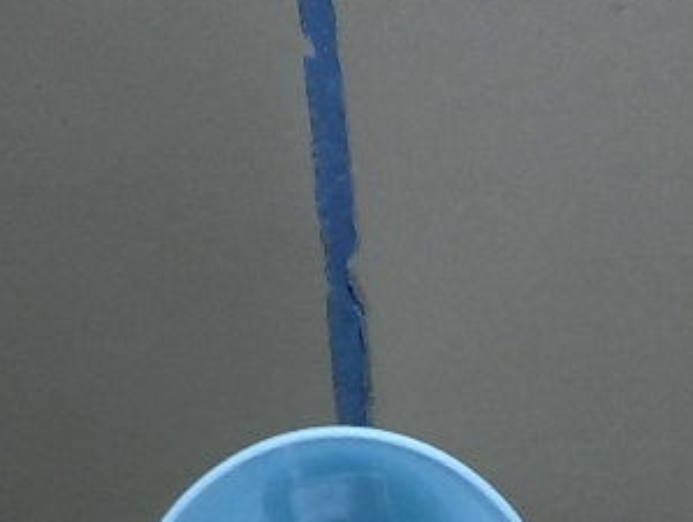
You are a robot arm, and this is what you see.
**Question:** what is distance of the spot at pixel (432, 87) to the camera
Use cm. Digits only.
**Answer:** 28.1

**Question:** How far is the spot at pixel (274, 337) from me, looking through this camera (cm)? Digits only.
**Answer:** 27.5

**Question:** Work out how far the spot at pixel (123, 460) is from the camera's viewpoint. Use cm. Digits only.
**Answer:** 27.1

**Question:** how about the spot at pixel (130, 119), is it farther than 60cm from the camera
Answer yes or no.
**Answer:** no

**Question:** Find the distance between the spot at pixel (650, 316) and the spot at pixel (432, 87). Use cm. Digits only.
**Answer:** 8.1

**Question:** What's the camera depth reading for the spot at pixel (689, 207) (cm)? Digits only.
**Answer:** 28.0

